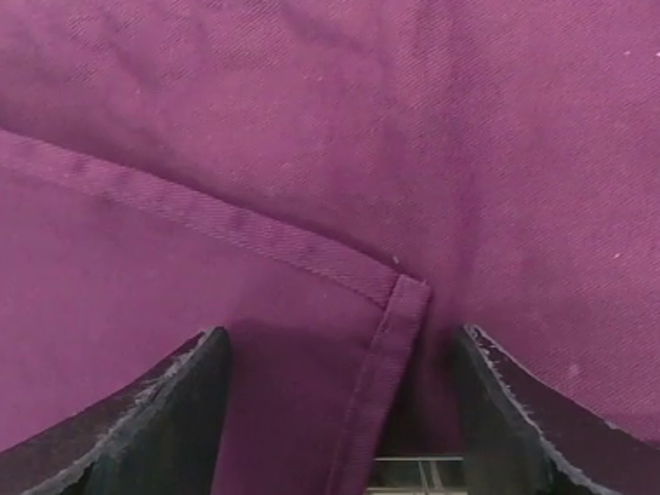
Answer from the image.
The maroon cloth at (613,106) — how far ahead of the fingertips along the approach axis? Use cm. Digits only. 3.3
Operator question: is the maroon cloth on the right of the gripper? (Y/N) Y
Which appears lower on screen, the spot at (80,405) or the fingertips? the spot at (80,405)
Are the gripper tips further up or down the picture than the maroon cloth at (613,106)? down
